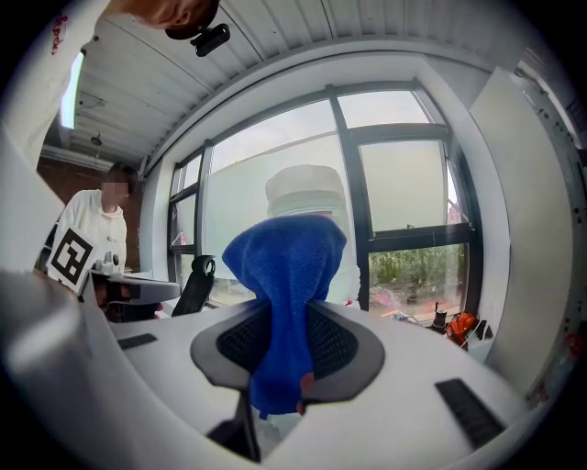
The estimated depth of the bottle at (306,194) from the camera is 35 cm.
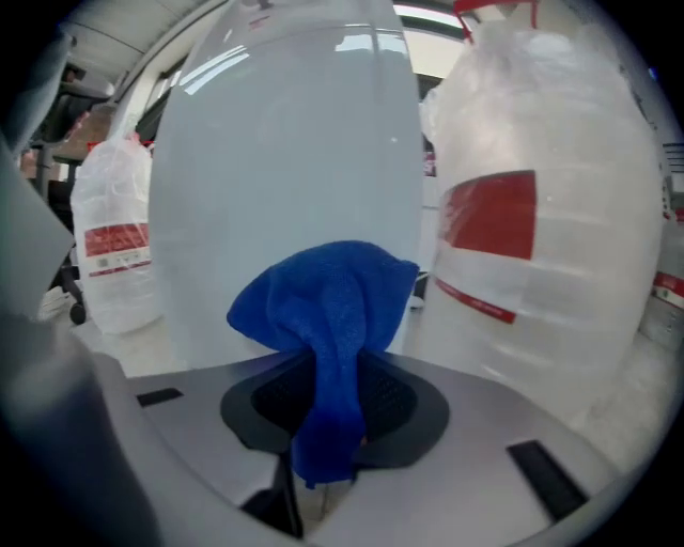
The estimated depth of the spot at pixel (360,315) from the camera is 10 cm.
